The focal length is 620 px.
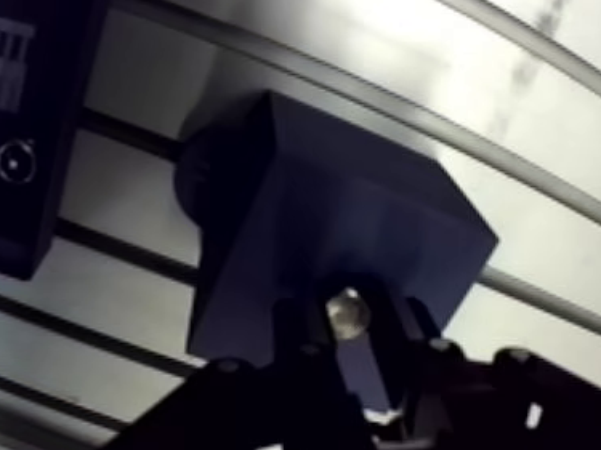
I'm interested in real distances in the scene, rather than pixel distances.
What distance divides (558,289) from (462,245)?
11.9 cm

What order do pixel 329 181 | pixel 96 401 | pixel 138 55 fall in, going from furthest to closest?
pixel 96 401, pixel 138 55, pixel 329 181

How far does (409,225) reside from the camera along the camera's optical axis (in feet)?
0.588

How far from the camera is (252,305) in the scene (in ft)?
0.603

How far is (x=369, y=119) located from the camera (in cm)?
23.5

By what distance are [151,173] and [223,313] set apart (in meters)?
0.080

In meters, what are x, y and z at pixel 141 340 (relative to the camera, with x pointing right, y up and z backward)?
(-0.072, -0.053, -0.271)

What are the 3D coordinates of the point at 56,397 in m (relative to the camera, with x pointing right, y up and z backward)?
(-0.121, -0.087, -0.283)

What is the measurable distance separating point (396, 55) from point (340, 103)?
28mm

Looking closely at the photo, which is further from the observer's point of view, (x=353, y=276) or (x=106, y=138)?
(x=106, y=138)

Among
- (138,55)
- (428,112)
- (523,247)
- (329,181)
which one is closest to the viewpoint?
(329,181)

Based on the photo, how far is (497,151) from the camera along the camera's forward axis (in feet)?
0.814

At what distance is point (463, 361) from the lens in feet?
0.447

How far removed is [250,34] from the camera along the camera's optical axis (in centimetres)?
22.3

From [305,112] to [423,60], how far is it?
52mm

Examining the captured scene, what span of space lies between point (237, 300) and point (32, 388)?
162 mm

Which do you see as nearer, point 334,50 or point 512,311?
point 334,50

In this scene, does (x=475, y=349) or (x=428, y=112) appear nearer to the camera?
(x=428, y=112)

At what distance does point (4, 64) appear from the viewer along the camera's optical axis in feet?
0.680

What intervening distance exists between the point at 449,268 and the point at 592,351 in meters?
0.161

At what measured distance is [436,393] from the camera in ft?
0.392

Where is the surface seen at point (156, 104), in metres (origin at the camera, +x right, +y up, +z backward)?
(-0.054, 0.046, -0.227)

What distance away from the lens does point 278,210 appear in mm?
172
